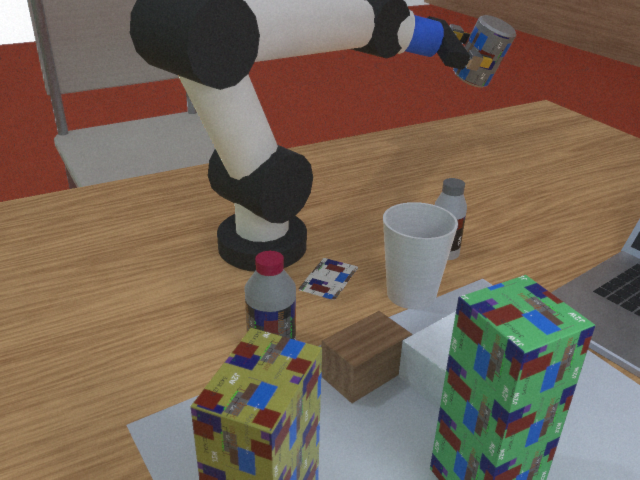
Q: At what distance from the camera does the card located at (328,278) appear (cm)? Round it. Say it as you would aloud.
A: eighty-six centimetres
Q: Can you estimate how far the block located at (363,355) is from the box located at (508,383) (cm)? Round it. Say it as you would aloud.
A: twenty-one centimetres
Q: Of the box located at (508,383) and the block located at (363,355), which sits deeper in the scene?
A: the block
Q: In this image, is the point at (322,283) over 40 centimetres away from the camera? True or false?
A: true
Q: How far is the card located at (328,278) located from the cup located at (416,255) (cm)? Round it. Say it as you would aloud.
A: fifteen centimetres
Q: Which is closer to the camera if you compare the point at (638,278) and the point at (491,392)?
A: the point at (491,392)
